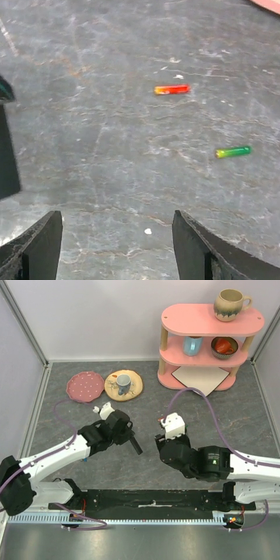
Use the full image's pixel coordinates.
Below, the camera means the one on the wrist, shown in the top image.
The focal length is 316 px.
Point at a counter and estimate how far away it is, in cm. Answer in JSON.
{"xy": [105, 164], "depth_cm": 37.4}
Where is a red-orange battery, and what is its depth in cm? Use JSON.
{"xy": [172, 89], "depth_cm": 39.3}
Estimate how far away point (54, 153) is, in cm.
37.3
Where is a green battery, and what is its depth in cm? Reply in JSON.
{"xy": [233, 152], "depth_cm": 38.0}
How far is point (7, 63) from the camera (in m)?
0.395
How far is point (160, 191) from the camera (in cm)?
37.1
